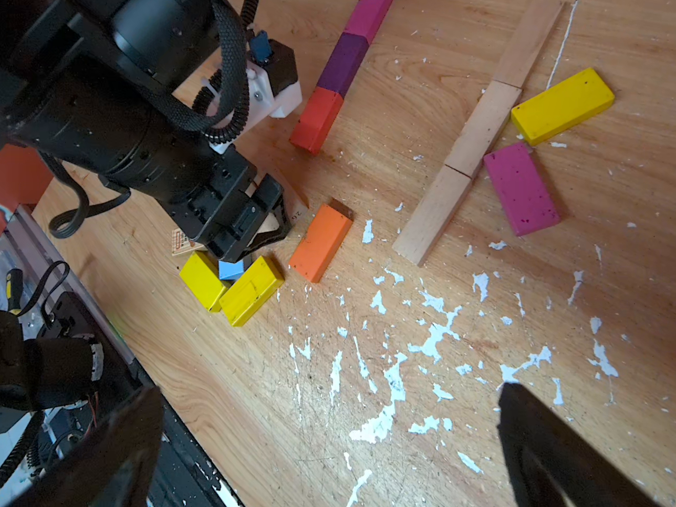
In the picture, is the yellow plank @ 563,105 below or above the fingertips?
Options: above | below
above
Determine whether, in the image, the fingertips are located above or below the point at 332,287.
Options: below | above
below
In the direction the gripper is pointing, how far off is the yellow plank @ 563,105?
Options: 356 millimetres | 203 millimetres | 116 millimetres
203 millimetres
